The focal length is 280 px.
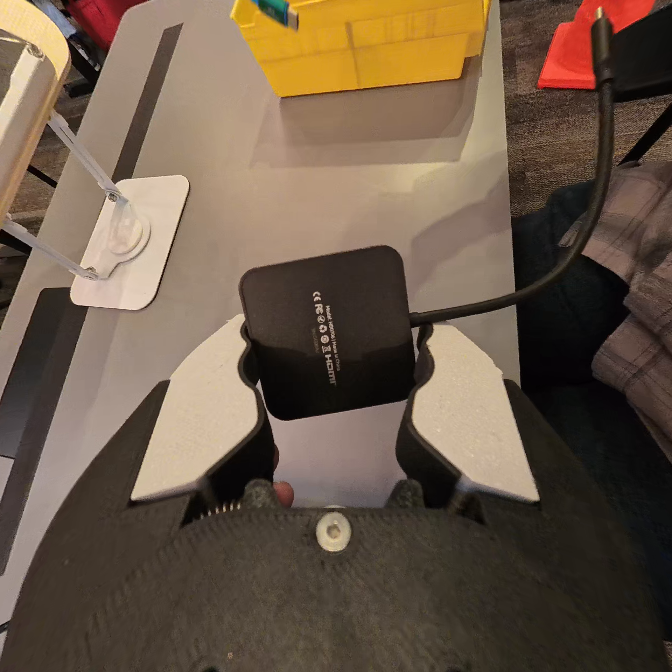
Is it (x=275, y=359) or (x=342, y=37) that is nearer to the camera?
(x=275, y=359)

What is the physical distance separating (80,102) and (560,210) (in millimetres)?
3010

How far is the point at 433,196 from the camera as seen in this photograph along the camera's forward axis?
33.1 cm

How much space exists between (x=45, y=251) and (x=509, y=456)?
0.496m

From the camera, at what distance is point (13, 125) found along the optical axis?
26.7 cm

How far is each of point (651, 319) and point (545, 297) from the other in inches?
3.76

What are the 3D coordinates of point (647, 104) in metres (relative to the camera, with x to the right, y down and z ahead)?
(1.097, -0.814, 0.992)

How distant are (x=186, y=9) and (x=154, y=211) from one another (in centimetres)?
49.3

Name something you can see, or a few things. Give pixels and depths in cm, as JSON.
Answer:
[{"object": "black switch", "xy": [327, 330], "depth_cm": 10.5}, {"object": "grey table", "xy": [218, 182], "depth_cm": 42.8}, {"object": "yellow bin", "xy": [363, 47], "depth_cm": 34.1}]

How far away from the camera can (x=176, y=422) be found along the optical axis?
73mm

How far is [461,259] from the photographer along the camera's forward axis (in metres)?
0.303

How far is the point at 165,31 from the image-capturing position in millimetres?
577

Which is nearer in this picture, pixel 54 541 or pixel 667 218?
pixel 54 541

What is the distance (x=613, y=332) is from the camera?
25.7 cm

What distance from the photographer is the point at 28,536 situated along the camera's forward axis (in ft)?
1.149

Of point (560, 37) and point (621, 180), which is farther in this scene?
point (560, 37)

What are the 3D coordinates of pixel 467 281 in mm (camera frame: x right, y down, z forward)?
(138, -57, 296)

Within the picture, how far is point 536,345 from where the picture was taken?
0.316 meters
